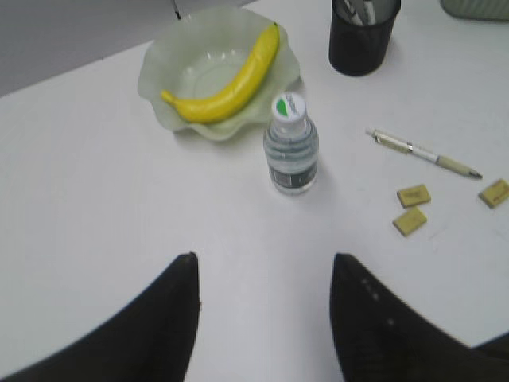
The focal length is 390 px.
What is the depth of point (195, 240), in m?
0.49
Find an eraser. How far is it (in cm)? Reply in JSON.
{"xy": [412, 219], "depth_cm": 45.4}
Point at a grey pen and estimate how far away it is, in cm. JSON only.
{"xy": [400, 145], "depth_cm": 49.7}
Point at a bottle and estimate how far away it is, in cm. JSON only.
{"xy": [290, 139], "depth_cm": 37.2}
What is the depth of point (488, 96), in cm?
51.0
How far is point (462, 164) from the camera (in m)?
0.48
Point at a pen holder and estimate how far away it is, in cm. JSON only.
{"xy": [358, 47], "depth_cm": 50.3}
